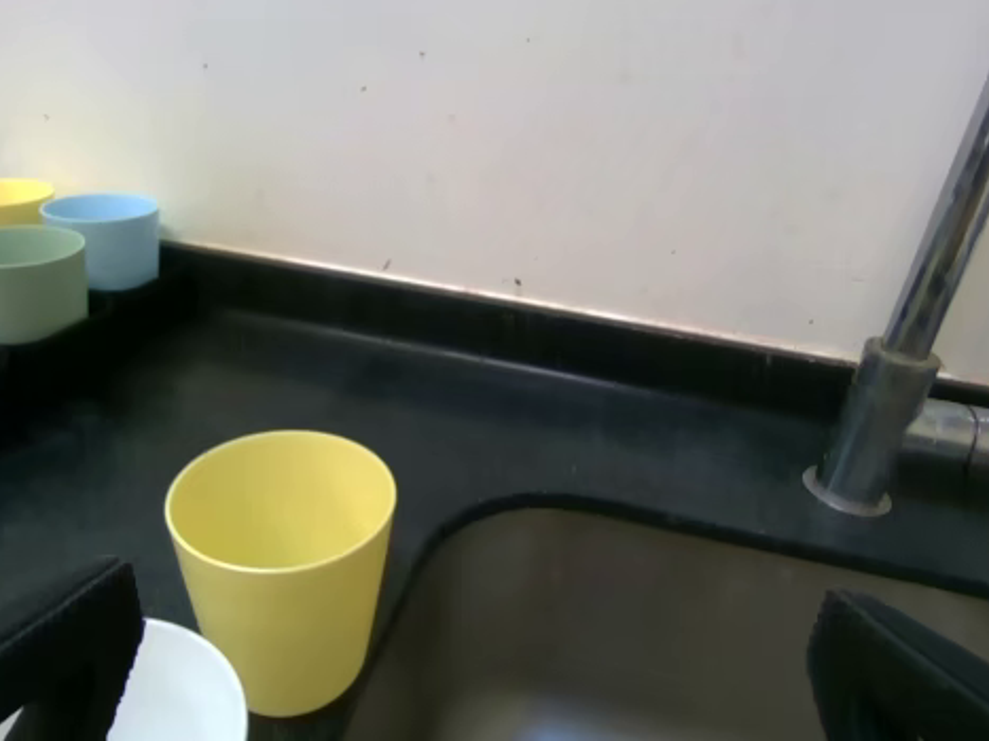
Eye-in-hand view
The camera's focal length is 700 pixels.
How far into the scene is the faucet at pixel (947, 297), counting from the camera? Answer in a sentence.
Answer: I'd estimate 34.6 cm.
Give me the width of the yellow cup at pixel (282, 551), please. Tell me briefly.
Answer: Best guess: 6.6 cm.
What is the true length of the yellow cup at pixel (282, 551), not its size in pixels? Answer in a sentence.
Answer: It comes to about 10.1 cm.
